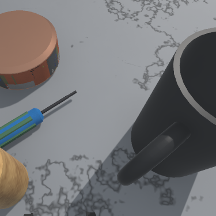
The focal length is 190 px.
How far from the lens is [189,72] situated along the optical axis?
0.147 metres

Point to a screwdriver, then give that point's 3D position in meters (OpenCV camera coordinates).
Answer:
(21, 125), at (-0.076, 0.015, 0.158)

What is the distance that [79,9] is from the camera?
26.1 cm

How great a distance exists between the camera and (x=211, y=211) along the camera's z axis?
0.161 metres

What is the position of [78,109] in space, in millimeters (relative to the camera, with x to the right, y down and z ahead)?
(-30, 2, 190)

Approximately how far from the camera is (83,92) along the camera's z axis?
0.200 m

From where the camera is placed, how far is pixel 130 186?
0.162m

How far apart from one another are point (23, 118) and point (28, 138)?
2.1cm

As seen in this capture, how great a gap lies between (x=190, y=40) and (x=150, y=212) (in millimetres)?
126

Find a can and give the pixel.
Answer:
(16, 49)

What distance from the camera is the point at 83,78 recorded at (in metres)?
0.208

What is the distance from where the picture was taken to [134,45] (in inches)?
9.36

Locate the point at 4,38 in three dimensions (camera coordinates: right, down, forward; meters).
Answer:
(-0.101, -0.067, 0.178)

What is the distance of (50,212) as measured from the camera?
144mm
